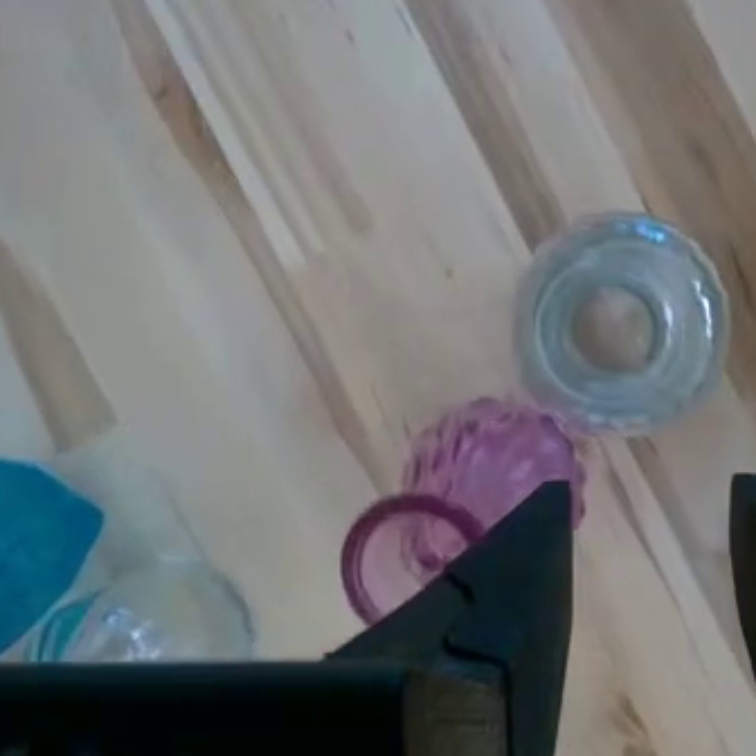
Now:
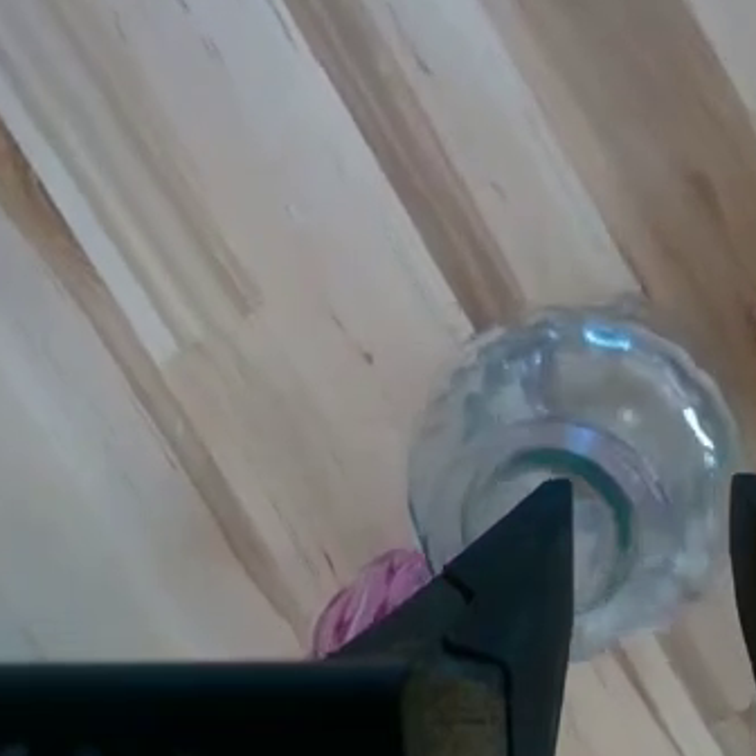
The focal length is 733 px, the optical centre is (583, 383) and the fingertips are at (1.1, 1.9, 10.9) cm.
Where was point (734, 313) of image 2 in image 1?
[722, 250]
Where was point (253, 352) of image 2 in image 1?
[362, 264]
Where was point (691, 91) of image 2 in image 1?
[698, 89]
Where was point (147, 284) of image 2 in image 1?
[284, 209]
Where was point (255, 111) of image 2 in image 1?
[379, 84]
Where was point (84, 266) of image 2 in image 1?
[237, 193]
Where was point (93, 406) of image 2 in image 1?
[233, 302]
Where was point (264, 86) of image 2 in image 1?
[387, 66]
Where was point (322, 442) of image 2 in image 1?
[409, 335]
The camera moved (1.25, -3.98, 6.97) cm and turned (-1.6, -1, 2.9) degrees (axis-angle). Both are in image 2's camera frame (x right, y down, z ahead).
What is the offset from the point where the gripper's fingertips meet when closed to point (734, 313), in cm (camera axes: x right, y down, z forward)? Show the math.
Same point in image 1: (722, 250)
Lens distortion: small
Without the rotation = (722, 250) rotated by (1.6, 1, -2.9) degrees = (729, 221)
Shift in y = 221 - 313 = -92 px
Pixels from centre = 221 - 383 = -162 px
Depth = (focal length * move down - pixels from centre * move ahead) / shift = (733 * (-3.98) - (-162) * 6.97) / (-92) = (-2917.34 - (-1129.14)) / (-92) = -1788.2 / (-92) = 19.4 cm
Right of the camera = (x - centre x) * depth / focal length = (734 - 583) * 19.4 / 733 = 4.0 cm
Down from the camera = (y - centre y) * depth / focal length = (313 - 383) * 19.4 / 733 = -1.9 cm
Offset = (right, down, depth) - fingertips = (4.0, -1.9, 19.4) - (1.1, 1.9, 10.9) = (2.9, -3.8, 8.5) cm
Between the fingers? no
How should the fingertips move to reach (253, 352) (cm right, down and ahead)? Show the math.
Same point in image 1: (362, 264)
Lens distortion: small
Without the rotation = (362, 264) rotated by (1.6, 1, -2.9) degrees = (369, 255)
Shift in x = 369 - 253 = 116 px
Pixels from centre = 369 - 583 = -214 px
Depth = (focal length * move right - pixels from centre * move ahead) / shift = (733 * 1.25 - (-214) * 6.97) / 116 = (916.25 - (-1491.58)) / 116 = 2407.83 / 116 = 20.8 cm
Right of the camera = (x - centre x) * depth / focal length = (253 - 583) * 20.8 / 733 = -9.4 cm
Down from the camera = (y - centre y) * depth / focal length = (352 - 383) * 20.8 / 733 = -0.9 cm
Offset = (right, down, depth) - fingertips = (-9.4, -0.9, 20.8) - (1.1, 1.9, 10.9) = (-10.5, -2.8, 9.9) cm
Between the fingers? no
